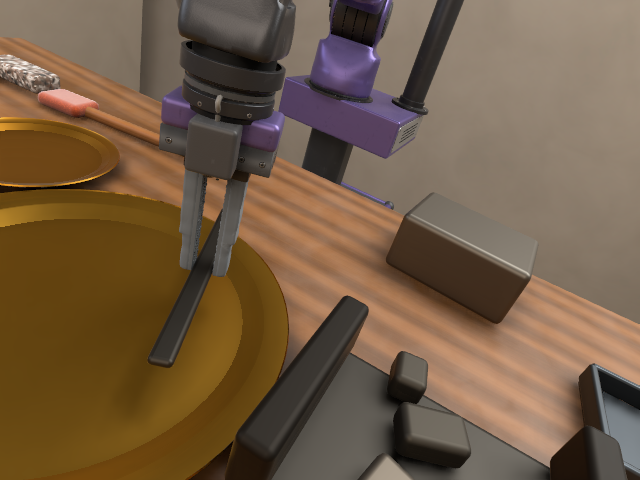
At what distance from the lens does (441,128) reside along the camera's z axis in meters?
2.187

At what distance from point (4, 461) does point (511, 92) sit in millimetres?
2239

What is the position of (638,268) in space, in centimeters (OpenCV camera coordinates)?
(159.0, 14.2, 203.2)

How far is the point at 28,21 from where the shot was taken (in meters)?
2.022

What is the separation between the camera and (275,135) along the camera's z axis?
0.926 feet

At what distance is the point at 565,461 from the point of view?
0.972 ft

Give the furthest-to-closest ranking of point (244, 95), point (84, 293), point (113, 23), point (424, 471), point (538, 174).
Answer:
point (113, 23), point (538, 174), point (84, 293), point (424, 471), point (244, 95)

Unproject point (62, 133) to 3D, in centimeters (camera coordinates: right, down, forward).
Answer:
(-37.2, -15.4, 58.8)

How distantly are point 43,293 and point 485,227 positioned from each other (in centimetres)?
48.9

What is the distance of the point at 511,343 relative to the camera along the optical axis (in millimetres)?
472

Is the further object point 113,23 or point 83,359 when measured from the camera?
point 113,23

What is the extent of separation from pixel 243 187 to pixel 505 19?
2065 mm

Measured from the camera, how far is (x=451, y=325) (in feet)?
1.540

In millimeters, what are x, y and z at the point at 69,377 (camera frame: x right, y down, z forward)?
(-179, 98, 291)

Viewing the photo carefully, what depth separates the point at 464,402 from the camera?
0.378m

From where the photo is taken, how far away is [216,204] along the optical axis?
552 mm

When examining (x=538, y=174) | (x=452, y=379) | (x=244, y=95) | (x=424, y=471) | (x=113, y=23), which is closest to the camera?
(x=244, y=95)

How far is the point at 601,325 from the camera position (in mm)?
560

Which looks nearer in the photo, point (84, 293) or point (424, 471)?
point (424, 471)

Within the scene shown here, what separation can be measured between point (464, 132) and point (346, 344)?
209.0 cm

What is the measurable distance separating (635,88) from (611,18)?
316 millimetres

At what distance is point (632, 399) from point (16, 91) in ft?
3.166
